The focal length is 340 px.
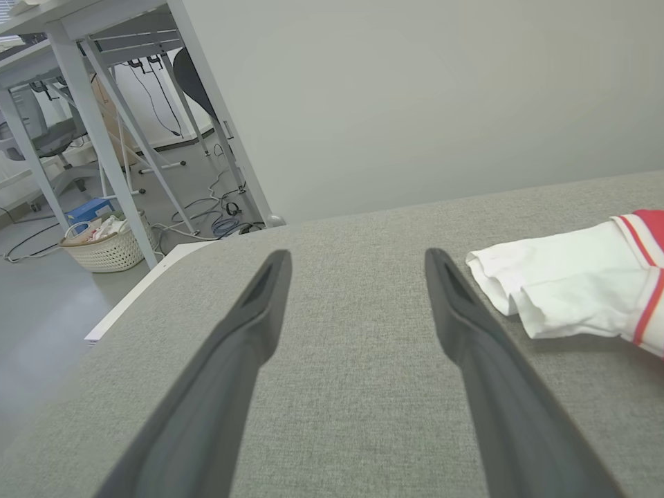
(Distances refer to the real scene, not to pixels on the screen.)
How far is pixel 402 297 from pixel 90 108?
3.246 feet

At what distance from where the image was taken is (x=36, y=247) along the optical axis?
1798 millimetres

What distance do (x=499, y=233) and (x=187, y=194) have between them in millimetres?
1815

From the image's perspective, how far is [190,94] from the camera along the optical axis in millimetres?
1177

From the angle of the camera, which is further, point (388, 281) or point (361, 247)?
point (361, 247)

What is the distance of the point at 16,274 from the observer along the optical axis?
1.56 m

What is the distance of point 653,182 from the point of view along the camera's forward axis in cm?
29.8

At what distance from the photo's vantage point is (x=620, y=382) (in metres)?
0.16

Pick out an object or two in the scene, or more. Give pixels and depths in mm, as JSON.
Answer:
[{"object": "plain wall", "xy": [455, 84], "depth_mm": 486}]

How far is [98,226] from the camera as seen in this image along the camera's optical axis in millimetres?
1372

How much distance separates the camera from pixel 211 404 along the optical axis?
0.208 ft

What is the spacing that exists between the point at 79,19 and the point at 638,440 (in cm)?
109.7

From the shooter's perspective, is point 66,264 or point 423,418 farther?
point 66,264

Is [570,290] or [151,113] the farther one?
[151,113]

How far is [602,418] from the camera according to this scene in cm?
15.2

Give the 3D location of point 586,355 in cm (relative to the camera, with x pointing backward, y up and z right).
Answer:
(-17.7, -5.8, 14.0)

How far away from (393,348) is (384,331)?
16 millimetres

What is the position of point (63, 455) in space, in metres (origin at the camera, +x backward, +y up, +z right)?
(-0.232, -0.143, -0.185)
